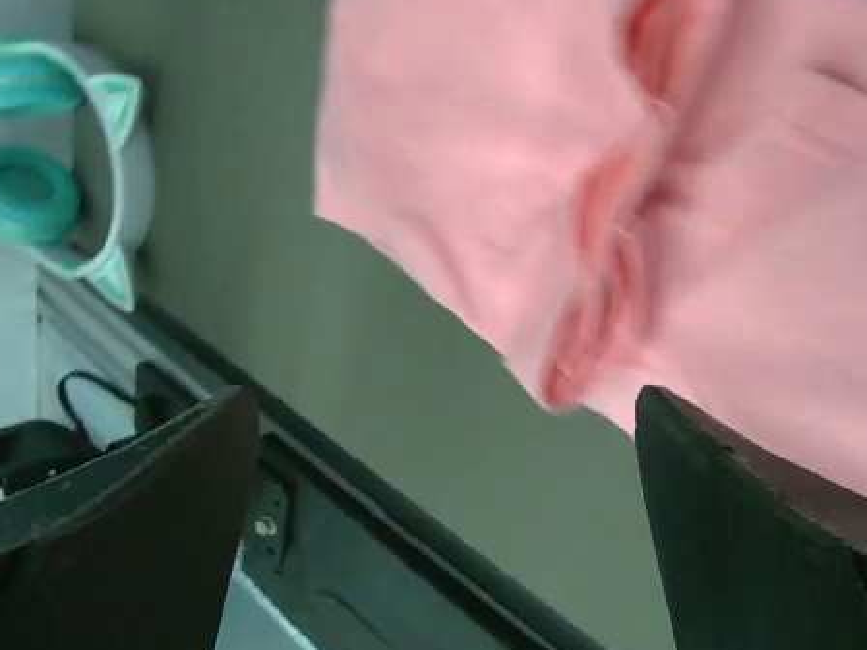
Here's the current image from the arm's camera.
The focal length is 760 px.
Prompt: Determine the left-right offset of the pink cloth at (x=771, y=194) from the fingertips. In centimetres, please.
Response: 10.6 centimetres right.

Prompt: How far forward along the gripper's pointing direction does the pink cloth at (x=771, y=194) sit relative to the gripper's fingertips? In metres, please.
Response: About 0.107 metres, forward only.

